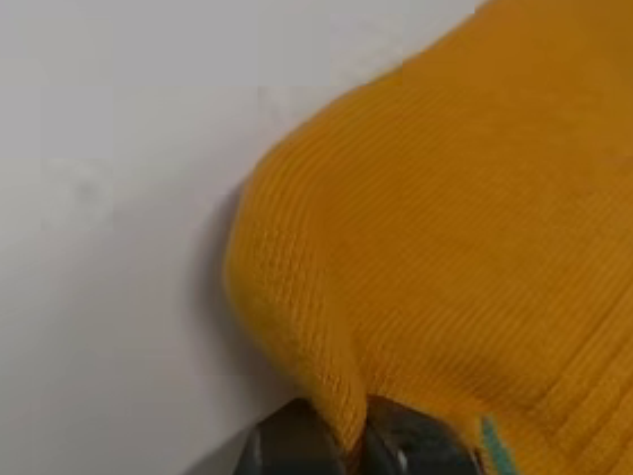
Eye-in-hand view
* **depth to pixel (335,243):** 10.2 centimetres
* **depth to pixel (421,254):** 10.7 centimetres
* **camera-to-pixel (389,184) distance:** 11.1 centimetres
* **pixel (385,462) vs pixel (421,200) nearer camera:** pixel (385,462)
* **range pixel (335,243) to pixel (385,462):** 3.3 centimetres
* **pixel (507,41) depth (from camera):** 14.1 centimetres
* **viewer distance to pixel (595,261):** 11.8 centimetres
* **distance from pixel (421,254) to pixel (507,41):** 4.9 centimetres
